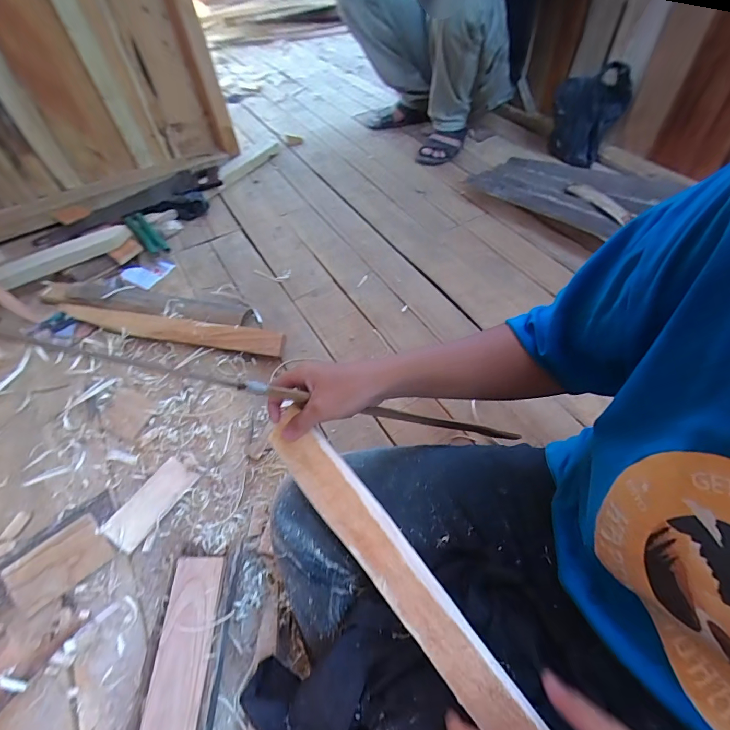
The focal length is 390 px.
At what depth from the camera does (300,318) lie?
0.85m

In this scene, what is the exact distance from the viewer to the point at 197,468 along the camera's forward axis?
0.64 meters

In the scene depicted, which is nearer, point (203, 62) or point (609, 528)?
point (609, 528)

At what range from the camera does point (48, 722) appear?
1.540 ft

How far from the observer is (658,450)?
259mm

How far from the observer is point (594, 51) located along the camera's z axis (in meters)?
1.02

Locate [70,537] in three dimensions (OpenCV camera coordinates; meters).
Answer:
(-0.430, 0.251, 0.563)

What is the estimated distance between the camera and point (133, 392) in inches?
29.70

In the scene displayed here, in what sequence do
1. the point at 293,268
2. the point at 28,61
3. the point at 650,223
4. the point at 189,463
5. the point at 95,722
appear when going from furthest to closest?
the point at 28,61 > the point at 293,268 > the point at 189,463 > the point at 95,722 > the point at 650,223

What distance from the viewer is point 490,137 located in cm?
129.1

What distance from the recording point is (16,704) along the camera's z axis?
0.48m

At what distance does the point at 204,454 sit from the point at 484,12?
43.24 inches

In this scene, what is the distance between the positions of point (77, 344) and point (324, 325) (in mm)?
540

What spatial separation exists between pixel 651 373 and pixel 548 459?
0.25m

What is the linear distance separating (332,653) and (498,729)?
0.511ft

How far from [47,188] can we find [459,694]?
157.9cm

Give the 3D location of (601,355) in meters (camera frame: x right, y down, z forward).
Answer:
(0.192, -0.008, 0.313)

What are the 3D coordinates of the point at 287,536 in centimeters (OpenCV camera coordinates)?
(-8.3, 18.4, 41.5)

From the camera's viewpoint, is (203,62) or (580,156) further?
(203,62)

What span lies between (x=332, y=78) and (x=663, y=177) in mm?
1597

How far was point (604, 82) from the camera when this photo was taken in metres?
1.03

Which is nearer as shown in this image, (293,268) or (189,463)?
(189,463)

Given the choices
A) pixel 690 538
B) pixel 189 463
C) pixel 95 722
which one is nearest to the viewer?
pixel 690 538
